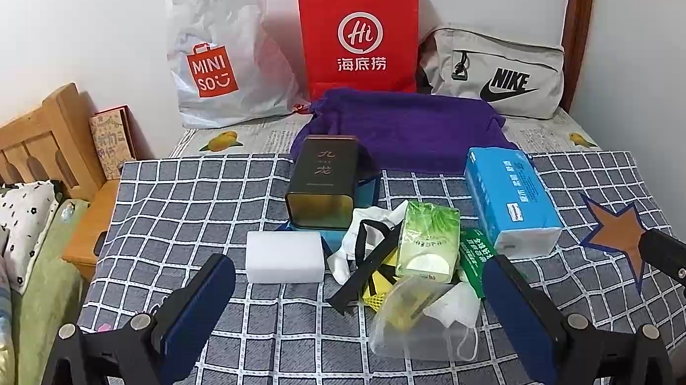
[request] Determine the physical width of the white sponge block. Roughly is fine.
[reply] About 55 millimetres.
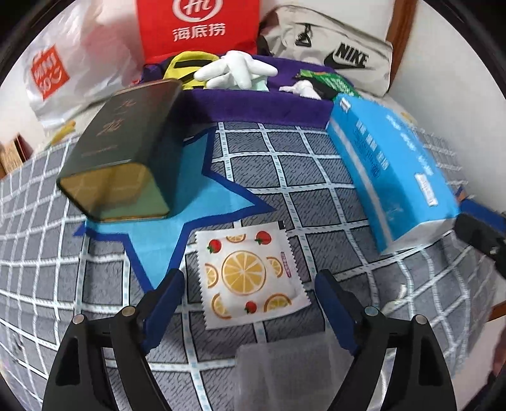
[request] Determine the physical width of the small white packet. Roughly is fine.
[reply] About 62 millimetres.
